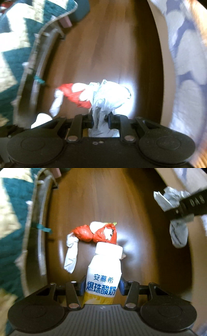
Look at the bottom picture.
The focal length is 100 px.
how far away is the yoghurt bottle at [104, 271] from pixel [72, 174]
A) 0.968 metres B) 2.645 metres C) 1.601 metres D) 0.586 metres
D
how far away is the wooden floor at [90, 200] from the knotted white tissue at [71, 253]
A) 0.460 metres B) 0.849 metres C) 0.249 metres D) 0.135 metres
C
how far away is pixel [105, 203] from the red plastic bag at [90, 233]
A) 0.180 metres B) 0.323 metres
A
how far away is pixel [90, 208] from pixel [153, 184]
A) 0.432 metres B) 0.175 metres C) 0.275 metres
A
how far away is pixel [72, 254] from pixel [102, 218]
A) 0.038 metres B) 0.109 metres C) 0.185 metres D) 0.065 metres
C
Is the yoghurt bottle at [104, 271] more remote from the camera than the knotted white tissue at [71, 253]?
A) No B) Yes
A
